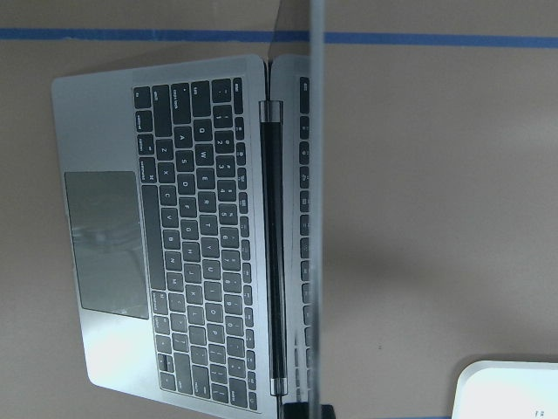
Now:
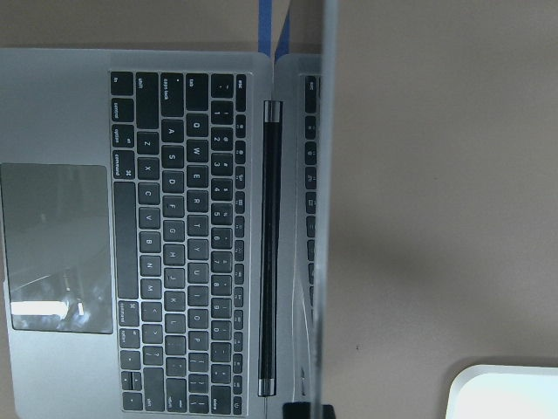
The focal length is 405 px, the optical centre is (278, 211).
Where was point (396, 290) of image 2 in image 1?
[410, 298]
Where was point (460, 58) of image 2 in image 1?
[462, 104]
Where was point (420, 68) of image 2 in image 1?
[428, 113]
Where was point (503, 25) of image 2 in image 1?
[497, 76]
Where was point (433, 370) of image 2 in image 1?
[443, 366]
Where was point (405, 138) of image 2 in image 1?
[416, 171]
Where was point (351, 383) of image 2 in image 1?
[373, 378]
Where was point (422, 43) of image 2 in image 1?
[429, 92]
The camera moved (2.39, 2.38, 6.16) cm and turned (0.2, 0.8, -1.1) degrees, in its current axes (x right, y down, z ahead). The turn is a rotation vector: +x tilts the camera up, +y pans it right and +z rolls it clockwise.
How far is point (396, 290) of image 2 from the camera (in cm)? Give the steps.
Match in image 1: (410, 298)
Lens distortion: small
Without the rotation = (410, 298) rotated by (-0.2, -0.8, 1.1) degrees = (402, 302)
Disparity in y = 302 − 290 = 12 px
Pixels from centre = 302 − 211 = 91 px
Depth = (focal length × move down − pixels from centre × move ahead) / disparity = (405 × 2.38 − 91 × 6.16) / 12 = (963.9 − 560.56) / 12 = 403.34 / 12 = 33.6 cm
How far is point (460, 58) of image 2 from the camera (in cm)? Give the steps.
Match in image 1: (462, 104)
Lens distortion: small
Without the rotation = (462, 104) rotated by (-0.2, -0.8, 1.1) degrees = (457, 110)
Disparity in y = 110 − 58 = 52 px
Pixels from centre = 110 − 211 = -101 px
Depth = (focal length × move down − pixels from centre × move ahead) / disparity = (405 × 2.38 − (-101) × 6.16) / 52 = (963.9 − (-622.16)) / 52 = 1586.06 / 52 = 30.5 cm
